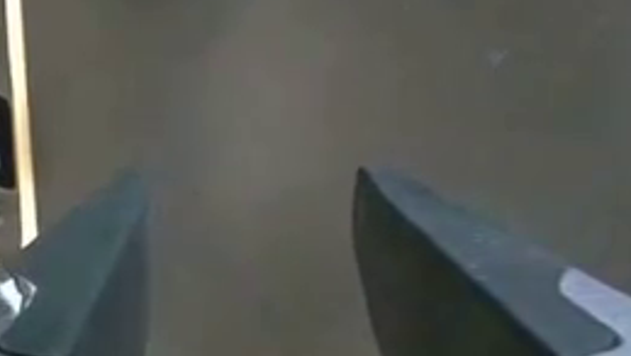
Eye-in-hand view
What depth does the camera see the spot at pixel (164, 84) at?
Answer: about 13.6 inches
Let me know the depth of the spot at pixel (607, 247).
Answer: about 13.4 inches
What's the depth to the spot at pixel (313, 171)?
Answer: about 13.4 inches
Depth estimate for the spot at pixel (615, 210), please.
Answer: about 13.5 inches
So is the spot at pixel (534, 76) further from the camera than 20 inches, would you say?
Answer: no
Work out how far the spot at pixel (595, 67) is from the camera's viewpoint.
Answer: about 13.8 inches
